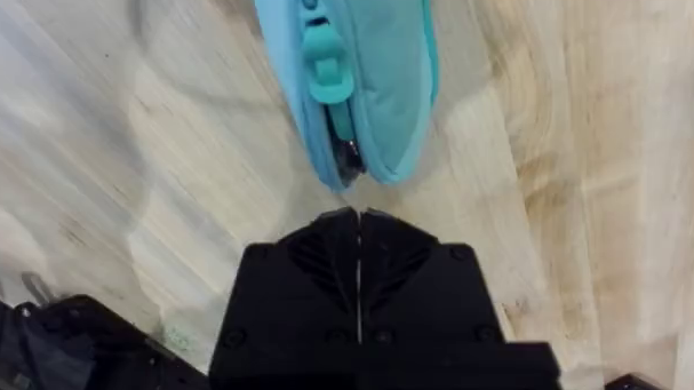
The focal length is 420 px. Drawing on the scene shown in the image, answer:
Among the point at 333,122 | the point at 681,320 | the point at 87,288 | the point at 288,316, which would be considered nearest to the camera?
the point at 288,316

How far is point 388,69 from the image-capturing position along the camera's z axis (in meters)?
0.177

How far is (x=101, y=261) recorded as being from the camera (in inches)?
13.89

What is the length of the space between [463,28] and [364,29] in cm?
11.8

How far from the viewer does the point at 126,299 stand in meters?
0.386

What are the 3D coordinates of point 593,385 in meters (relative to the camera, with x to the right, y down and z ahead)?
(0.340, 0.263, 0.569)

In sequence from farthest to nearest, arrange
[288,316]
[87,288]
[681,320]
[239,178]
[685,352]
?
[685,352], [681,320], [87,288], [239,178], [288,316]

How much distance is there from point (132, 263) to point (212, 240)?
7.4cm

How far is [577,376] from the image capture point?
0.548 metres

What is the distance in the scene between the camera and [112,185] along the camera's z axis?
0.305 m

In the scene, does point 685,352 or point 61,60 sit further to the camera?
point 685,352

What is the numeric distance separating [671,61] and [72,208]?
0.434 metres

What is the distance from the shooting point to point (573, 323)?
1.521 feet

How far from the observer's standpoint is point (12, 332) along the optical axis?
0.380m

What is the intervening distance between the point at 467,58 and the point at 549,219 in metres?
0.173

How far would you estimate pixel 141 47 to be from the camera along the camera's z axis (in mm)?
245

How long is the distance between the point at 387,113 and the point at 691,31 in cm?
22.2

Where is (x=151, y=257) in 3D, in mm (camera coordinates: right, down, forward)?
(-164, 53, 355)

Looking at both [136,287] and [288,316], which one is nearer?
[288,316]

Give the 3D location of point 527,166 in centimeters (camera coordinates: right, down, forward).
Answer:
(13.9, -2.2, 31.9)

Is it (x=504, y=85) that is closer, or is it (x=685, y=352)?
(x=504, y=85)

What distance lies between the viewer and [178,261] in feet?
1.178

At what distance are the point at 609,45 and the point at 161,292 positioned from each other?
0.402 metres
